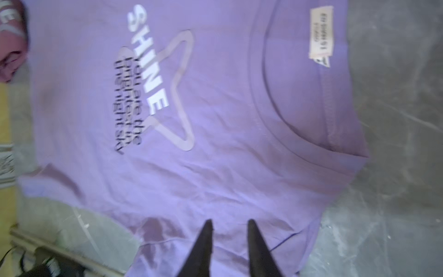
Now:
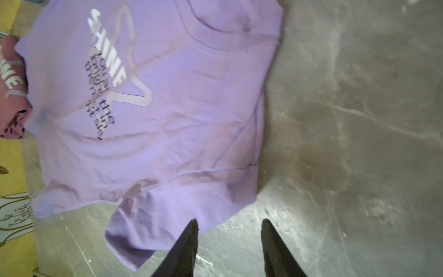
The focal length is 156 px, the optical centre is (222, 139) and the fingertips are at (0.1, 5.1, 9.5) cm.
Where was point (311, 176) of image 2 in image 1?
[367, 179]
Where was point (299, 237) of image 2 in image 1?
[340, 233]
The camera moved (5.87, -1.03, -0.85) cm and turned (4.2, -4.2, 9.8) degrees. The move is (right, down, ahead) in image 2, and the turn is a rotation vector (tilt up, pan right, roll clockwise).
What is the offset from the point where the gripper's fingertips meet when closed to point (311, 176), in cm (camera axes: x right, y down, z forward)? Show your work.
Match in image 1: (367, 179)
Lens distortion: small
Without the rotation = (367, 179) rotated by (-4.2, 4.2, -9.8) degrees = (399, 166)
Shift in x = 399 - 311 = 88 px
Pixels from centre = 399 - 222 = 177 px
Depth = (focal length × move right - pixels from centre × move ahead) / shift = (156 × 5.87 - 177 × (-0.85)) / 88 = (915.72 - (-150.45)) / 88 = 1066.17 / 88 = 12.1 cm
Right of the camera ≈ 6.9 cm
Down from the camera ≈ 2.7 cm
From the fingertips = (right, down, depth) - fingertips = (6.9, 2.7, 12.1) - (0.1, 5.1, 9.5) = (6.8, -2.4, 2.6) cm
Between the fingers? no
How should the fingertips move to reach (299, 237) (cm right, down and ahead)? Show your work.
Match in image 1: (340, 233)
Lens distortion: small
Without the rotation = (340, 233) rotated by (-4.2, 4.2, -9.8) degrees = (383, 231)
Shift in x = 383 - 299 = 84 px
Pixels from centre = 383 - 222 = 161 px
Depth = (focal length × move right - pixels from centre × move ahead) / shift = (156 × 5.87 - 161 × (-0.85)) / 84 = (915.72 - (-136.85)) / 84 = 1052.57 / 84 = 12.5 cm
Right of the camera ≈ 6.2 cm
Down from the camera ≈ 7.4 cm
From the fingertips = (right, down, depth) - fingertips = (6.2, 7.4, 12.5) - (0.1, 5.1, 9.5) = (6.1, 2.3, 3.0) cm
Between the fingers? no
